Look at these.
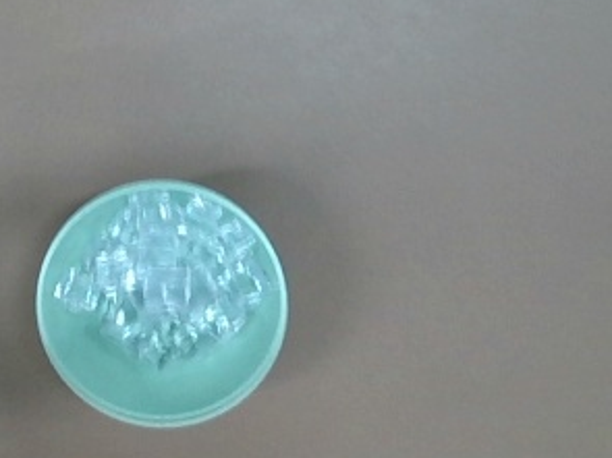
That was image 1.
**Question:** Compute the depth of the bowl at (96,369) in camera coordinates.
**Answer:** Somewhere near 17.4 inches.

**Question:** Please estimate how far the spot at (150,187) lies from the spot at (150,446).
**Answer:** Roughly 6.9 inches in a straight line.

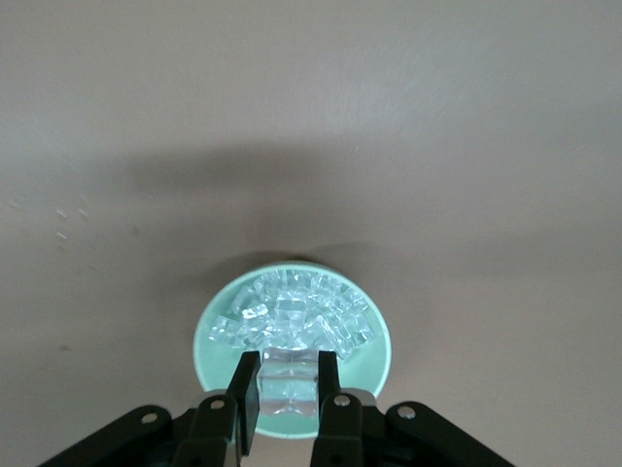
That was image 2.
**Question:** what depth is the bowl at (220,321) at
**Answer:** Around 10.4 inches.

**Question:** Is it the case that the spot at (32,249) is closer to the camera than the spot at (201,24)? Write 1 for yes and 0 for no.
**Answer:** 0

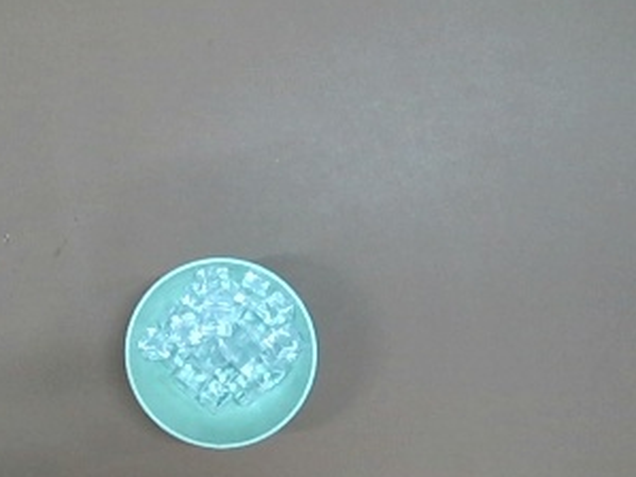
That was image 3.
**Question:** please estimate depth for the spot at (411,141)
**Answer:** The spot at (411,141) sits about 24.7 inches away.

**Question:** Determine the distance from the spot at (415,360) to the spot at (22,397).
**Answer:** Somewhere around 11.9 inches.

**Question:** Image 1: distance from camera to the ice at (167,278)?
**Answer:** It's 17.7 inches away.

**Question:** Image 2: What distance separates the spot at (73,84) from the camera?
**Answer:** That's 10.3 inches.

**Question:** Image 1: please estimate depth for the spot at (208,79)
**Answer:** About 18.1 inches.

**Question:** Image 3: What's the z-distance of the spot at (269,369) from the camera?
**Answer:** The spot at (269,369) sits about 23.4 inches away.

